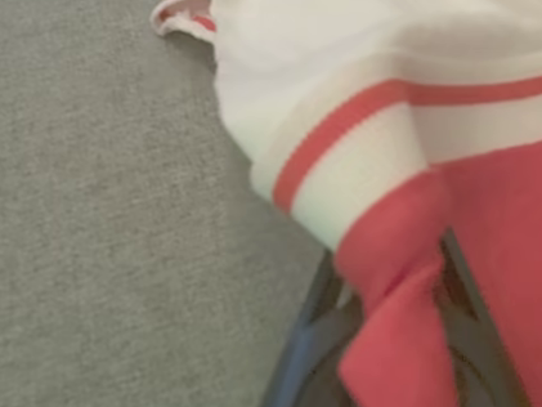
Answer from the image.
**Give me the range from the camera to pixel 19,231. I need it in centimeters. No need to be exact.**
Approx. 16 centimetres

**Is pixel 233,312 out past 7 centimetres from the camera?**
Yes

**whats closer to the camera pixel 492,92 or pixel 70,101**
Pixel 492,92

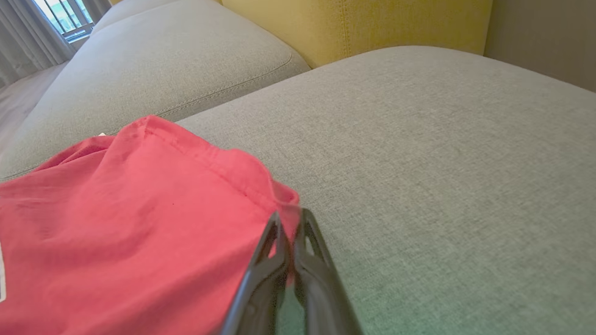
**Give me the range from the camera to pixel 247,185. I need it in centimeters. No need to be exact.**
Approx. 16 centimetres

**Is pixel 44,263 out past 7.1 centimetres from the camera?**
Yes

**whats closer to the camera pixel 280,131 or pixel 459,279**
Pixel 459,279

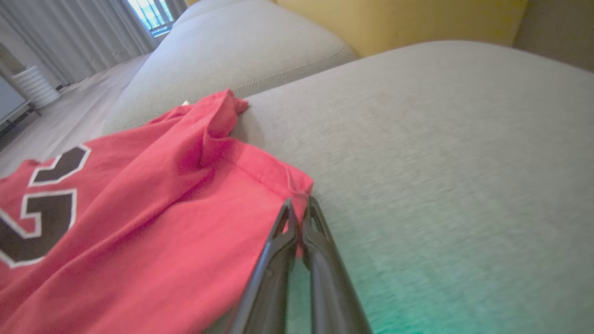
**Give me the range from the camera to pixel 49,236. I need it in centimeters. No need to be exact.**
Approx. 13 centimetres

**Is pixel 520,273 out past 20 centimetres from the camera?**
No

**whats closer to the camera pixel 440,236 or pixel 309,63**
Pixel 440,236

